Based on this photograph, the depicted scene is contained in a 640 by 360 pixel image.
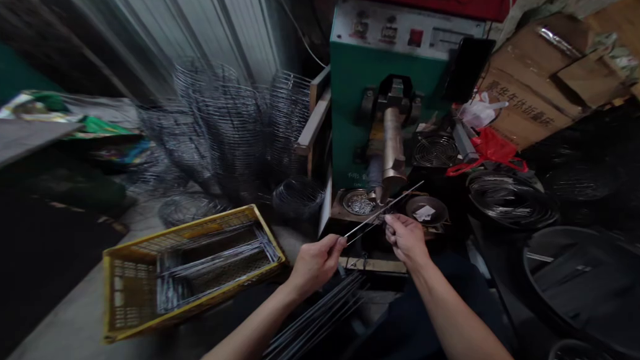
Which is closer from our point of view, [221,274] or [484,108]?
[484,108]

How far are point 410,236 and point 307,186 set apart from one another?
72.4 cm

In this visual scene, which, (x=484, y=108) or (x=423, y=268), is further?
(x=484, y=108)

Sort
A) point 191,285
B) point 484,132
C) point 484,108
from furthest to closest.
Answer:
point 191,285 → point 484,132 → point 484,108

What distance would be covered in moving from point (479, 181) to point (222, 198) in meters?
1.300

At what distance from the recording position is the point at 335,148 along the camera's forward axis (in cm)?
77.3

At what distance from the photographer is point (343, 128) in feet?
2.138

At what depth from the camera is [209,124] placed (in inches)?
32.80

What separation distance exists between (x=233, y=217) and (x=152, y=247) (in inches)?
12.92

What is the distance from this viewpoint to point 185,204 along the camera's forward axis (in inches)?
46.78

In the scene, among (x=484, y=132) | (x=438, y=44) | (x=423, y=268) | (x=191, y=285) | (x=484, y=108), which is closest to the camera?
(x=423, y=268)

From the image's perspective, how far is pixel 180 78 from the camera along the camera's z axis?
89.5cm

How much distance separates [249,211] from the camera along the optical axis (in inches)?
41.39

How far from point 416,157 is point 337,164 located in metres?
0.361

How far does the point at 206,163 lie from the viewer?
3.566 feet

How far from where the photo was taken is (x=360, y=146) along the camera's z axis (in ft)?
2.329

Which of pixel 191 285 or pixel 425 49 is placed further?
pixel 191 285

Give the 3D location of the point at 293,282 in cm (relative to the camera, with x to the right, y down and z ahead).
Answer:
(-3.5, 20.3, 31.7)

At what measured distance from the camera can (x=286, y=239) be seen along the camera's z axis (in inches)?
43.74

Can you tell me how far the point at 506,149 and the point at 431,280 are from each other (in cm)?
86.7

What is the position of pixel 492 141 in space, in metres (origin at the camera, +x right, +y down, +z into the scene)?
(0.764, -0.230, 0.693)

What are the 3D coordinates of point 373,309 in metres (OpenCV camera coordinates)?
(0.234, 0.744, 0.824)

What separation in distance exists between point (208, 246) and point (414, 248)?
109.9 centimetres
